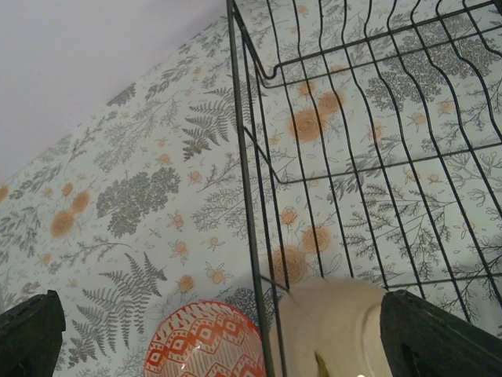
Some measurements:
How far up or down in the gripper frame must the TCP shift to be aligned with the orange patterned bowl seen at [205, 341]? Down by 21 cm.
how far do I still have to push forward to be even with the dish rack seen at [391, 94] 33 cm.
Say whether the orange patterned bowl seen at [205, 341] is left of the gripper. Write 1 for yes and 0 for no. 1
Would a 33 cm advance of the TCP along its approach vector fall short of the orange patterned bowl seen at [205, 341]? Write 1 for yes and 0 for no. 0
Is the target, the dish rack seen at [391, 94], left or right of where the fingers are? Right.
